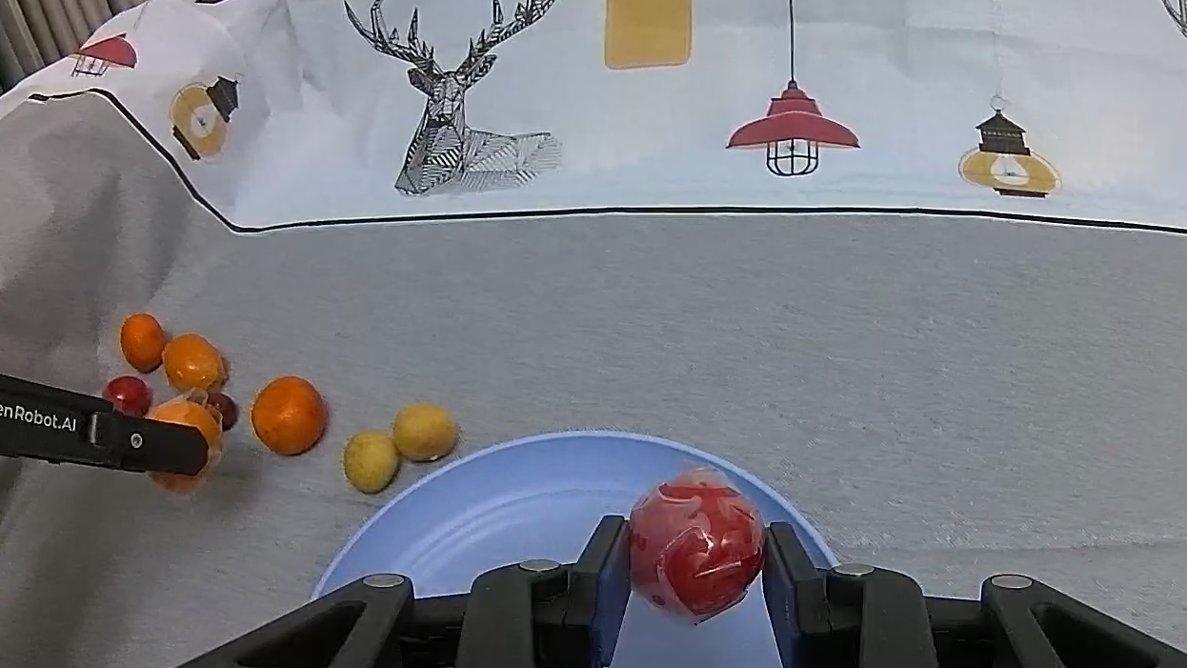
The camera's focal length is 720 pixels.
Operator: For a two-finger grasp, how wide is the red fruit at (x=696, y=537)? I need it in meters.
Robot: Roughly 0.028 meters.
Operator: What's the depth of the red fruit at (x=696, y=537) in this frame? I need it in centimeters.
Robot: The depth is 13.2 centimeters.
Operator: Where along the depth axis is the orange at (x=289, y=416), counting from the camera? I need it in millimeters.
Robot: Looks like 300 millimeters.
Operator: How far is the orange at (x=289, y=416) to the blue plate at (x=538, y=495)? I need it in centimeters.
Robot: Estimated: 13.6 centimeters.
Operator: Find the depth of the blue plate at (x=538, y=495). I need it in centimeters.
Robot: 27.4 centimeters, roughly.
